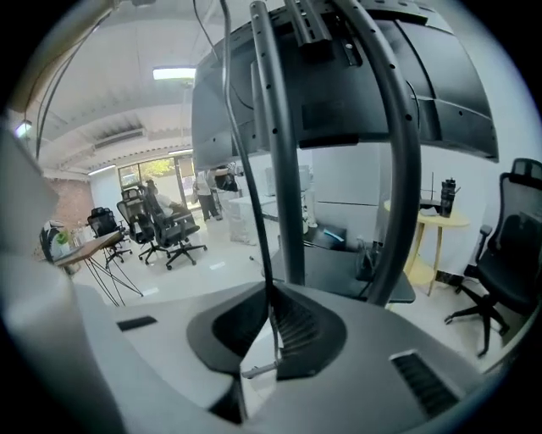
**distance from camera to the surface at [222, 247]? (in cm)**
Approximately 192.5 centimetres.

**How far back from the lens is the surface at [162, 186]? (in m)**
Close to 3.887 metres.

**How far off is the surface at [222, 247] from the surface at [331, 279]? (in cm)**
Estimated: 186.3 centimetres.

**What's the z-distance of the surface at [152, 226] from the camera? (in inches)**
51.3 inches from the camera.

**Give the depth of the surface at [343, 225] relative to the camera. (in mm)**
Looks like 1013 millimetres.

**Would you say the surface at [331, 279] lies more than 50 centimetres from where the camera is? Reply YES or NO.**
NO

